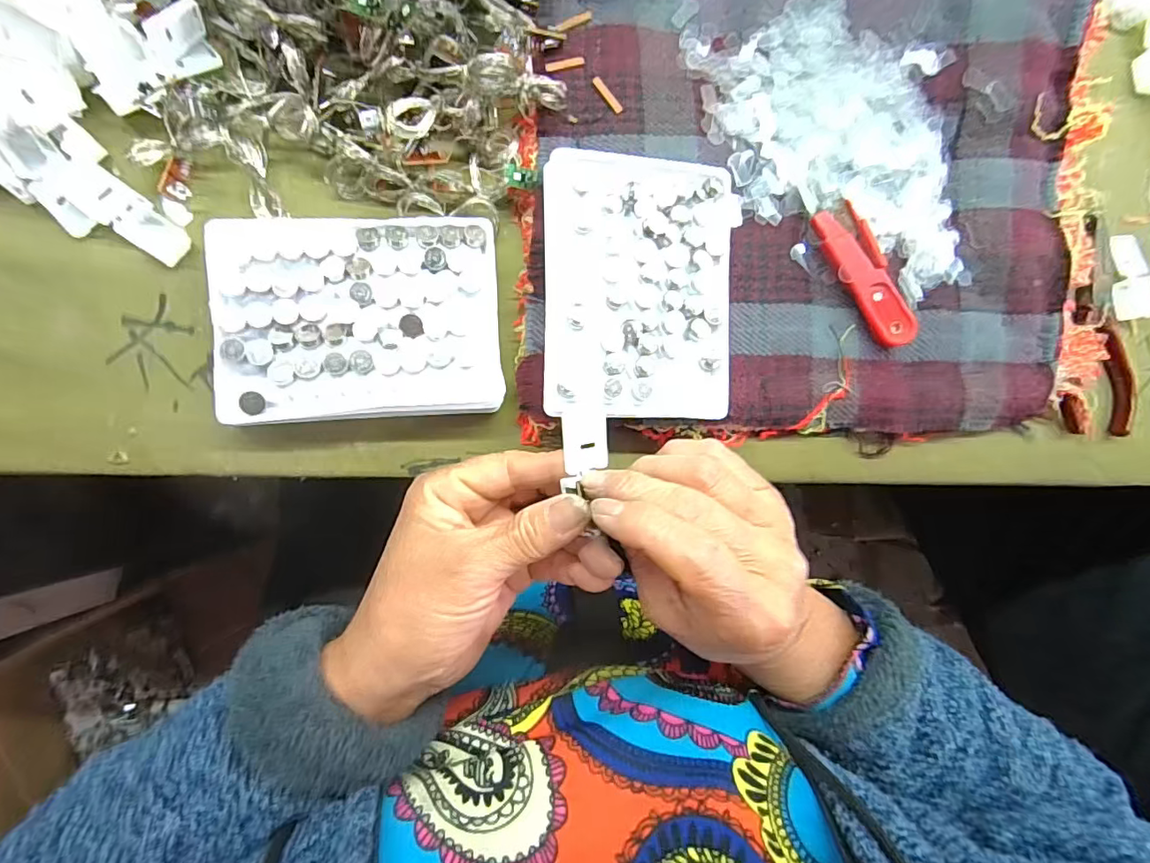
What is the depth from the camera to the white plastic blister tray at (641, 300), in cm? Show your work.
Edges: (641, 156), (641, 420)
Physical size across the view: about 13.5 cm
Apparent size = 420 - 156 = 264 px
Focal length: about 530 px
Distance = focal length * physical size / apparent size = 530 * 13.5 / 264 = 27.1 cm
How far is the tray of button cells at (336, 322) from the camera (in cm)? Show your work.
Edges: (210, 322), (499, 322)
Physical size across the view: about 13.9 cm
Apparent size = 499 - 210 = 289 px
Distance = focal length * physical size / apparent size = 530 * 13.9 / 289 = 25.5 cm
